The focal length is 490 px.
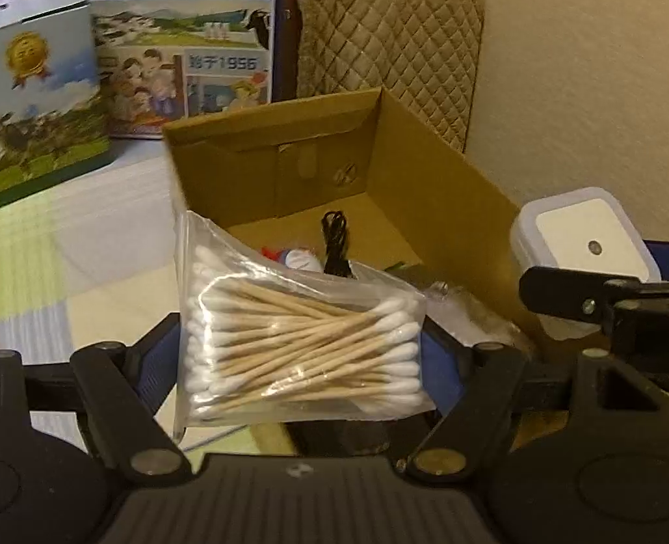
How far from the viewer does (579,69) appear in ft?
2.179

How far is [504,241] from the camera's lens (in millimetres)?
345

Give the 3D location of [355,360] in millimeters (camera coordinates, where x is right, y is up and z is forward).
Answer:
(6, -25, 135)

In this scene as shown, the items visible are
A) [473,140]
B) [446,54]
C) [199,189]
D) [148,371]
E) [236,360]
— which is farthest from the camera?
[473,140]

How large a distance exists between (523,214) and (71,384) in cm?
18.2

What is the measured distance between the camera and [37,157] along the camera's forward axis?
0.436 m

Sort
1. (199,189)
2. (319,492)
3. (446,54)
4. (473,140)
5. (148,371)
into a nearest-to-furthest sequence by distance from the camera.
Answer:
1. (319,492)
2. (148,371)
3. (199,189)
4. (446,54)
5. (473,140)

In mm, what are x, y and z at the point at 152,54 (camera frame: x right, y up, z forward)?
(-200, 235, 467)

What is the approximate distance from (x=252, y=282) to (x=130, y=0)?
439mm

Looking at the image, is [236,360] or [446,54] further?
[446,54]

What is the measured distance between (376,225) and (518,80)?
0.498m

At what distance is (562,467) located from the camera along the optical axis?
60 millimetres

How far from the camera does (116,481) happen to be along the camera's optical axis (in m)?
0.059

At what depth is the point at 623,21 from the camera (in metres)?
0.561

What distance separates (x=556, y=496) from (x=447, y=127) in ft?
2.906

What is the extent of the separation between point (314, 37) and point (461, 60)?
1.065 ft

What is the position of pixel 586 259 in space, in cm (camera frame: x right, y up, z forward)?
(10.9, 0.2, 19.0)

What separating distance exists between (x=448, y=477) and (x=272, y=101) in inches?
20.26

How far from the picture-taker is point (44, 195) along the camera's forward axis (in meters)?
0.463

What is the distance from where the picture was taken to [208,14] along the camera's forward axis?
1.436 ft

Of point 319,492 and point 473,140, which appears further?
point 473,140

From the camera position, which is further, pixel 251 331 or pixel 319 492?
pixel 251 331

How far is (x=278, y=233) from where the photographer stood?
467 mm
